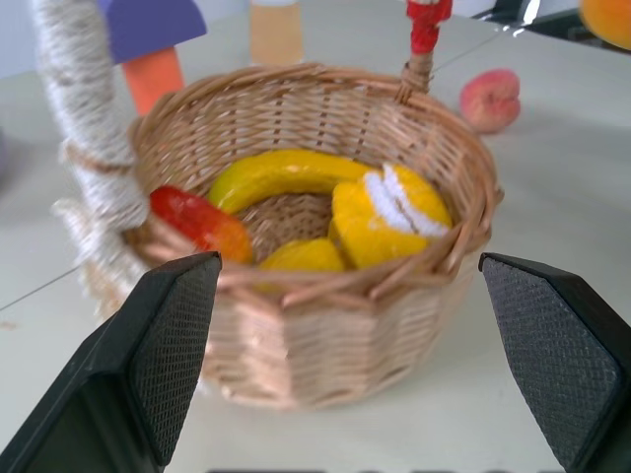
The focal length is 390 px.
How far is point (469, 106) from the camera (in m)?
0.385
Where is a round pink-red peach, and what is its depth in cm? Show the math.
Position in the image: (491, 98)
Endpoints: (489, 70), (489, 134)
Apparent span = 134 - 70 = 64 px
True span: about 6.2 cm
Depth = focal length * true span / apparent span = 390 * 6.2 / 64 = 37.8 cm
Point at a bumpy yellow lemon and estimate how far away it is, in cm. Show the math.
Position in the image: (305, 256)
Endpoints: (271, 254), (340, 254)
Apparent span = 340 - 271 = 69 px
True span: about 4.0 cm
Depth = focal length * true span / apparent span = 390 * 4.0 / 69 = 22.6 cm
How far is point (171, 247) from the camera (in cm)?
14.5
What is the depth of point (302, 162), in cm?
28.7
